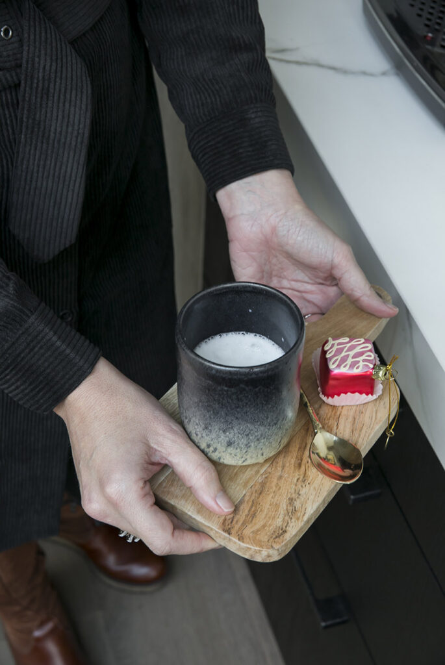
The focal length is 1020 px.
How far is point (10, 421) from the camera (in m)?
0.818
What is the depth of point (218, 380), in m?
0.557
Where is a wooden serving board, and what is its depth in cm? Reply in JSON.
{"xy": [290, 470], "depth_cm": 60.9}
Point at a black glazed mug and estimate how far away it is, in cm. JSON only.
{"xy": [240, 391], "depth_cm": 56.0}
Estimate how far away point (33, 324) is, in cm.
63.1
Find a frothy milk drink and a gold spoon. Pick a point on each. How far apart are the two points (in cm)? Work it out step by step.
Frothy milk drink: pixel (239, 349), depth ~ 61.7 cm
Gold spoon: pixel (332, 451), depth ~ 61.0 cm
Difference in the image plane ~ 8.3 cm
Depth difference = 61.7 - 61.0 = 0.7 cm
Straight-line distance = sqrt(difference in the image plane**2 + depth difference**2) = sqrt(8.3**2 + 0.7**2) = 8.3 cm
